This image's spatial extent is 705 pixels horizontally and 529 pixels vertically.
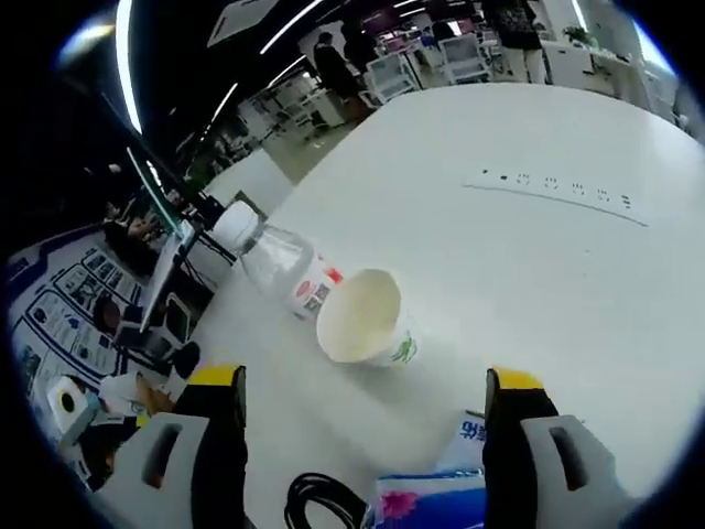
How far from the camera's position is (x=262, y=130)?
13.384 ft

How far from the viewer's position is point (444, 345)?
197 mm

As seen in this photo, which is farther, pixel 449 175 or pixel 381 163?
pixel 381 163

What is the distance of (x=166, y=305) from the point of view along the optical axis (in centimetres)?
119.2

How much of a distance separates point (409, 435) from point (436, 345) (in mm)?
88

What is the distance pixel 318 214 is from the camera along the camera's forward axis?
1.449 ft

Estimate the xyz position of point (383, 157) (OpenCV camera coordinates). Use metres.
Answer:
(0.043, -0.242, 0.460)

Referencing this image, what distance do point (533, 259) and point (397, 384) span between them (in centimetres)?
18.6

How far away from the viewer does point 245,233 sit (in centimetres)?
14.1

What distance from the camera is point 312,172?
1.978ft

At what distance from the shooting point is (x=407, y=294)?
0.248 meters

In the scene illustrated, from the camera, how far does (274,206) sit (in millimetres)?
1919

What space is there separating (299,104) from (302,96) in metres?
0.662

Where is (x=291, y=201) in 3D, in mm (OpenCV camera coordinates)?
(-185, -173, 554)

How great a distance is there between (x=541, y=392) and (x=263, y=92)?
568.2cm

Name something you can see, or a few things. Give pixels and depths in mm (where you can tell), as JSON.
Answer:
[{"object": "cup", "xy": [364, 317], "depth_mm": 164}, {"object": "packets", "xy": [434, 496]}]

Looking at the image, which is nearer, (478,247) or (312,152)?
(478,247)

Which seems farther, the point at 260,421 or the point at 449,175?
the point at 449,175
